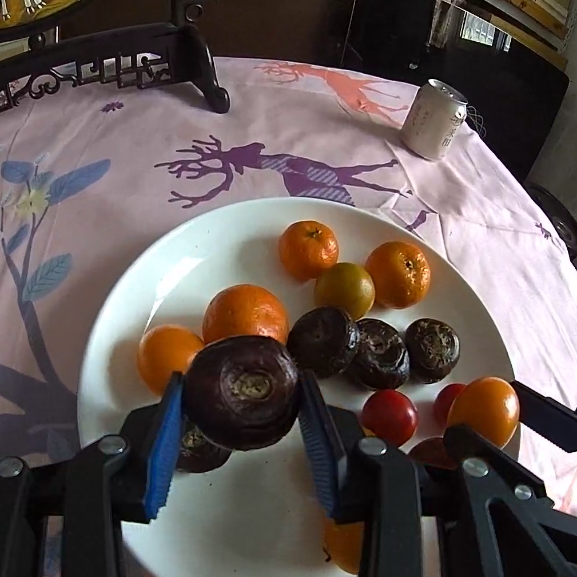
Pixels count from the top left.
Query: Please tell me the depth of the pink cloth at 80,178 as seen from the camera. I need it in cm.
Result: 26.5 cm
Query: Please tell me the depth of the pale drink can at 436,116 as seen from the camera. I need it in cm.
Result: 31.4 cm
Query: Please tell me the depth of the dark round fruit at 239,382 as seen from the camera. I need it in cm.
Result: 11.0 cm
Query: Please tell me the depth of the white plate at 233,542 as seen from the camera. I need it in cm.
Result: 13.5 cm
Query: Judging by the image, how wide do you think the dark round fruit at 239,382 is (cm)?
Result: 3.7 cm
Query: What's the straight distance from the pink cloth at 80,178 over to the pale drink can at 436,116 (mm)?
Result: 371 mm
